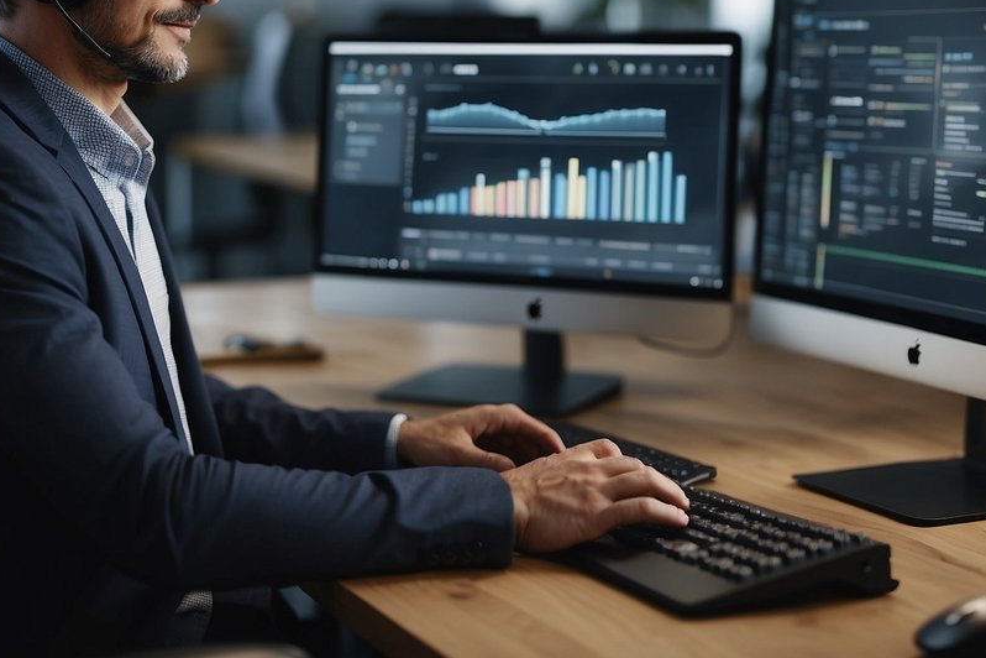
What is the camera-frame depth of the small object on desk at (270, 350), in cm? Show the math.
Opposite edges: (200, 354), (325, 351)
Real size across the view ≈ 17.9 cm
Size in pixels = √((325 - 200)² + (354 - 351)²) = 125 px
Focal length ≈ 1380 px
Depth = focal length × real size / size in pixels = 1380 × 17.9 / 125 = 197.6 cm
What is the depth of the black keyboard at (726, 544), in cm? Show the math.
Opposite edges: (557, 557), (894, 587)
Real size across the view ≈ 27.4 cm
Size in pixels = √((894 - 557)² + (587 - 557)²) = 338 px
Depth = focal length × real size / size in pixels = 1380 × 27.4 / 338 = 111.9 cm
